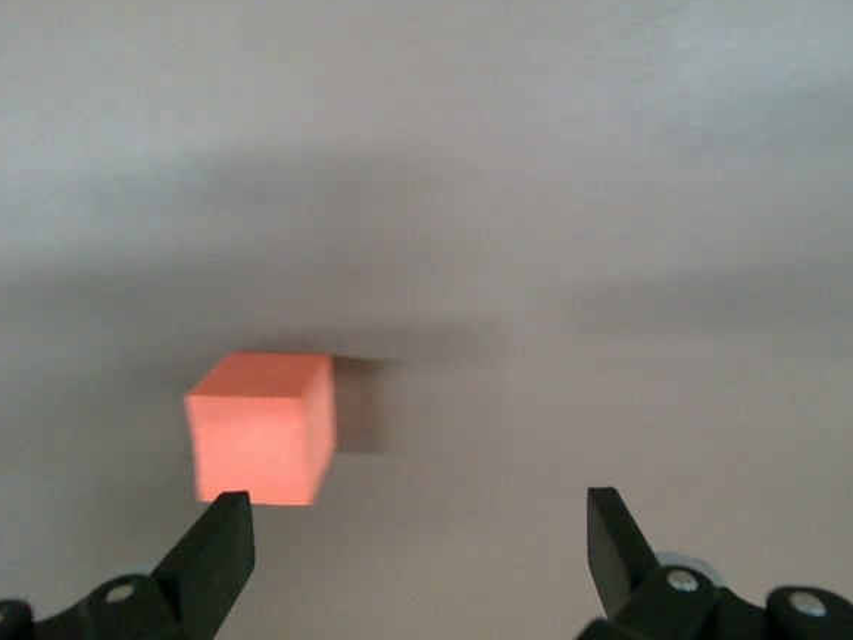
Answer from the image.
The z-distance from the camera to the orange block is 274 millimeters.
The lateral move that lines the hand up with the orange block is 83 millimeters left.
